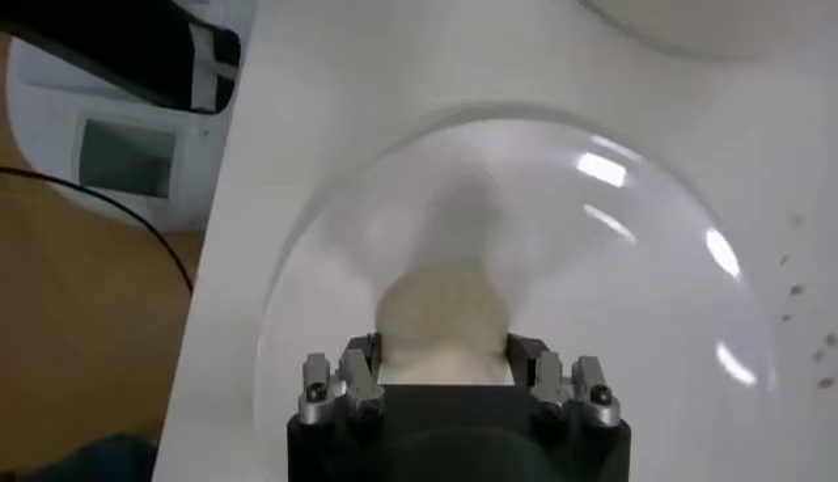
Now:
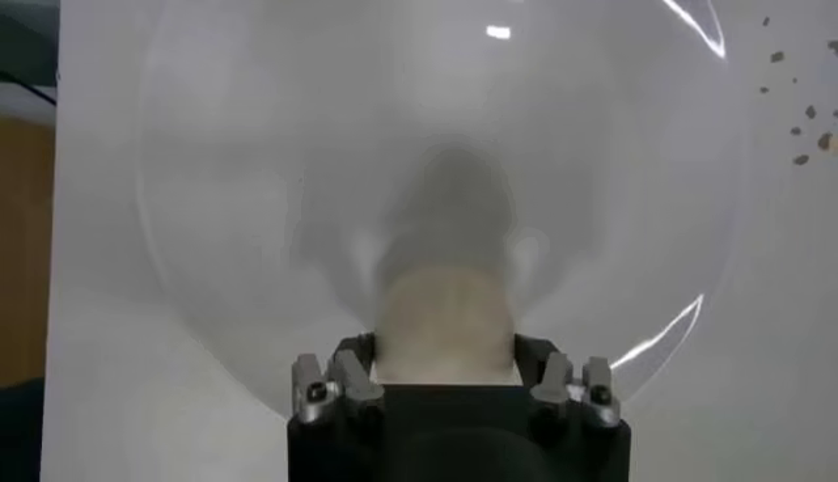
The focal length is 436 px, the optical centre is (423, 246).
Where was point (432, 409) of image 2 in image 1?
on the gripper
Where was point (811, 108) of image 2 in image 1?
[830, 334]
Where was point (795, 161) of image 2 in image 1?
[820, 382]
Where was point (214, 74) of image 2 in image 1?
[324, 287]
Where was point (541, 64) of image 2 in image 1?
[592, 288]
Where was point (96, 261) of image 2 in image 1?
[201, 431]
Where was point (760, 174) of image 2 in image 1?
[787, 391]
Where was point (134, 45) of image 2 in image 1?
[260, 253]
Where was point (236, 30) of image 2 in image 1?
[346, 254]
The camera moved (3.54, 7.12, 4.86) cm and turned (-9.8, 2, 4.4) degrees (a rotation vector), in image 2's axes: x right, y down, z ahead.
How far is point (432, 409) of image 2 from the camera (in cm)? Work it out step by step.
Match in image 1: it moves with the camera, so can't triangulate
Depth ≈ 15.0 cm
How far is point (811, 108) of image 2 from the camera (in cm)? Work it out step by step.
Match in image 1: (830, 334)
Lens distortion: small
With the camera's turn undone = (830, 334) rotated by (9.8, -2, -4.4) degrees = (800, 227)
Disparity in y = 227 - 108 = 119 px
Pixels from centre = 227 - 246 = -19 px
Depth = (focal length × move down - pixels from centre × move ahead) / disparity = (436 × 7.12 - (-19) × 4.86) / 119 = (3104.32 - (-92.34)) / 119 = 3196.66 / 119 = 26.9 cm
